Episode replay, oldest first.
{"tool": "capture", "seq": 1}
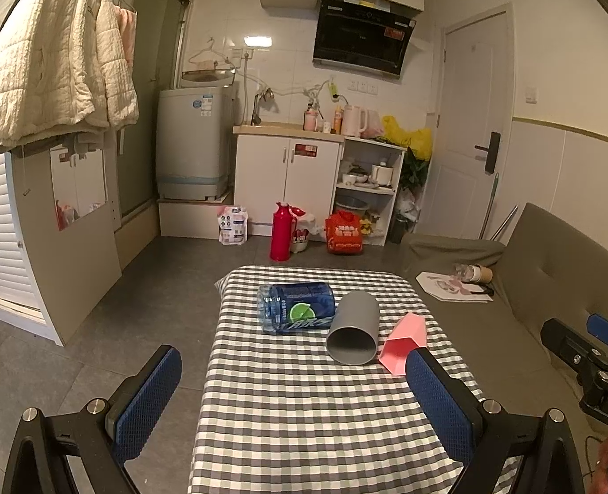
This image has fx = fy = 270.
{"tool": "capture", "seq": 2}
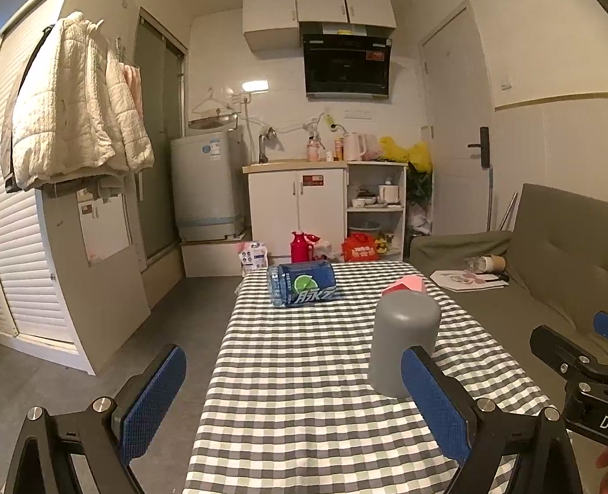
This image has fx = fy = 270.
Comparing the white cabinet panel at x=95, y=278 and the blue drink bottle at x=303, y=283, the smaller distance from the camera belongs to the blue drink bottle.
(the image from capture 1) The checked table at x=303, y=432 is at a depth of 25.3 centimeters.
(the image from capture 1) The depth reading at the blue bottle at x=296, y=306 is 38.6 centimeters.
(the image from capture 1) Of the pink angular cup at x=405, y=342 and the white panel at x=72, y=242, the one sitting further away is the white panel.
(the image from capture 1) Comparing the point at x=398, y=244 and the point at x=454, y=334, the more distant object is the point at x=398, y=244.
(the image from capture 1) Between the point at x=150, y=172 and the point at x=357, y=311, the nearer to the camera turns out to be the point at x=357, y=311.
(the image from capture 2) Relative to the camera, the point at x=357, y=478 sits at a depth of 15.8 centimeters.
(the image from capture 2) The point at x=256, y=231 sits 203.1 centimeters from the camera.
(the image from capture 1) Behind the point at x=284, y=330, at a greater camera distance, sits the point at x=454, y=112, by 125.9 centimeters.
